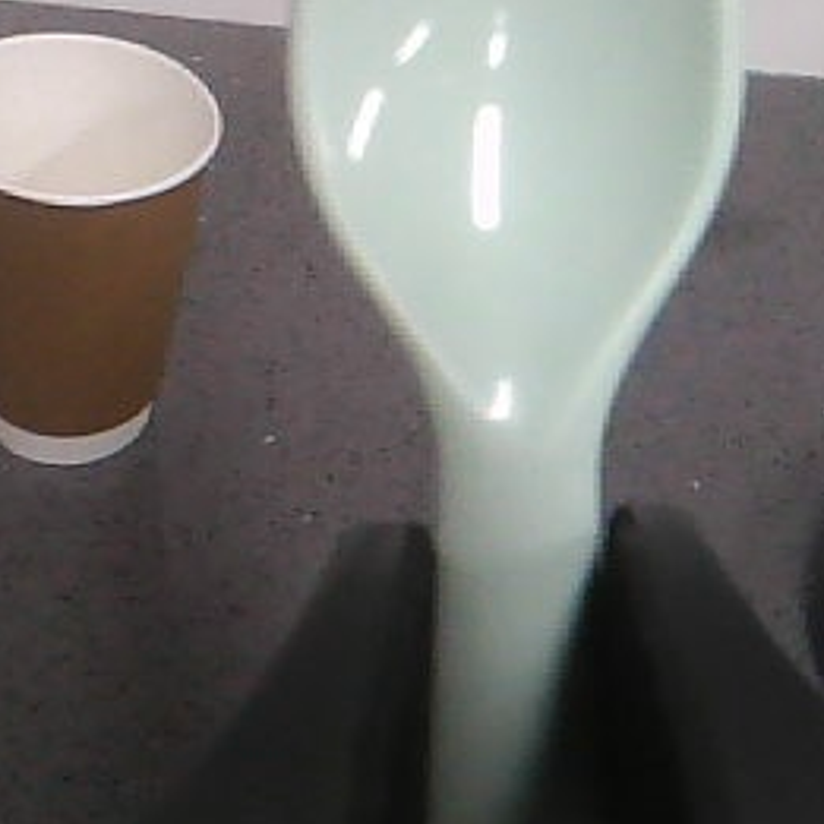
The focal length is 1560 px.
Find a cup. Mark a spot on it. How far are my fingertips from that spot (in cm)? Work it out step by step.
Where the fingertips would meet: pixel (510, 619), depth ≈ 12.0 cm
Cup: pixel (77, 140), depth ≈ 53.3 cm
Forward = object depth - fingertip depth = 53.3 - 12.0 = 41.3 cm
Right of the fingertips ≈ -14.7 cm
Down from the fingertips ≈ -6.1 cm
Distance = √(forward² + right² + down²) = √(41.3² + (-14.7)² + (-6.1)²) = 44.3 cm
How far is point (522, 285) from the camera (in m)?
0.124
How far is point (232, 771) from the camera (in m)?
0.082
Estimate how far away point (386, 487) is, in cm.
56.5
